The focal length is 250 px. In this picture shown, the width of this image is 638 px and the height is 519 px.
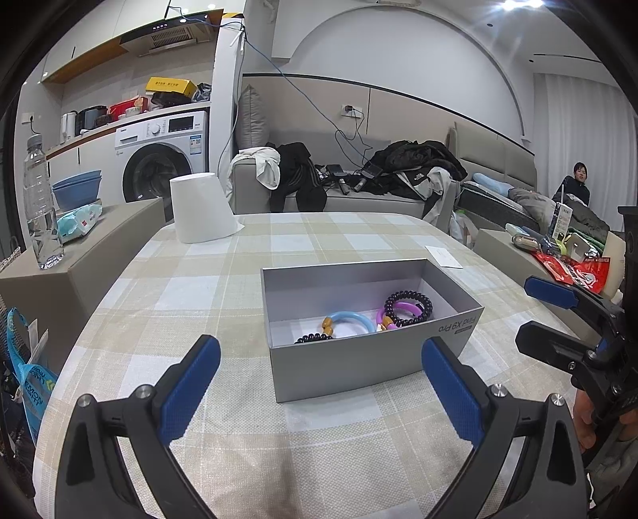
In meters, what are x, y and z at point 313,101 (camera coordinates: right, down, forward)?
(-0.045, -1.283, 1.529)

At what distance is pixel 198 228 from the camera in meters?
0.398

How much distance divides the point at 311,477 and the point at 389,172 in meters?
1.563

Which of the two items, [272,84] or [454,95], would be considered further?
[454,95]

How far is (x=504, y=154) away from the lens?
195.6 cm

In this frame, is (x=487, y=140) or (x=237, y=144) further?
(x=487, y=140)

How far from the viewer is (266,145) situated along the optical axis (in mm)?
1349

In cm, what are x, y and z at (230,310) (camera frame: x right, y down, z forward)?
(-9.9, 4.1, 25.7)

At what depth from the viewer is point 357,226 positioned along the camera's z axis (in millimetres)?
531

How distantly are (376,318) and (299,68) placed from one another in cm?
197.8

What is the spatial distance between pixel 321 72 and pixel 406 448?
6.934 feet

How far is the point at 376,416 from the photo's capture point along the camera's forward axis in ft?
0.520

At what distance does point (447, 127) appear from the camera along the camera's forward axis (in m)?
1.810

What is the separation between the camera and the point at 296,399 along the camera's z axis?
0.548 ft

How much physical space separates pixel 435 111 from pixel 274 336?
7.903 feet

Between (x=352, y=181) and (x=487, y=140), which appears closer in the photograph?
(x=352, y=181)

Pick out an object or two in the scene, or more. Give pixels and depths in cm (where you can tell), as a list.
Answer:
- paper slip (443, 256): 42.9 cm
- white paper roll (201, 213): 39.0 cm
- dark bead bracelet (407, 308)
- water bottle (39, 207)
- grey open box (359, 365): 16.1 cm
- checked cloth (199, 288): 28.6 cm

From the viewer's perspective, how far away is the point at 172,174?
1.113 metres
